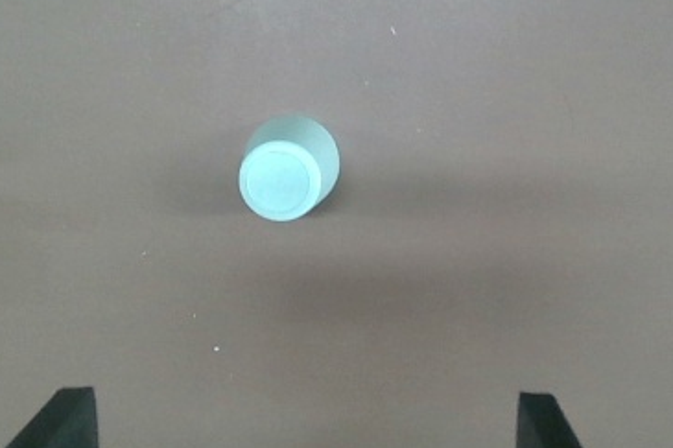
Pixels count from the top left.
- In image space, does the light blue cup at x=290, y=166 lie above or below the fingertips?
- The light blue cup at x=290, y=166 appears above the fingertips in the camera image.
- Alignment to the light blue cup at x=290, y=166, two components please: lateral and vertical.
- The planar move that aligns the end effector with the light blue cup at x=290, y=166 is 3.5 centimeters to the left and 1.2 centimeters up.
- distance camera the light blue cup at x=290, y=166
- The distance between the lens and the light blue cup at x=290, y=166 is 48.1 centimeters.
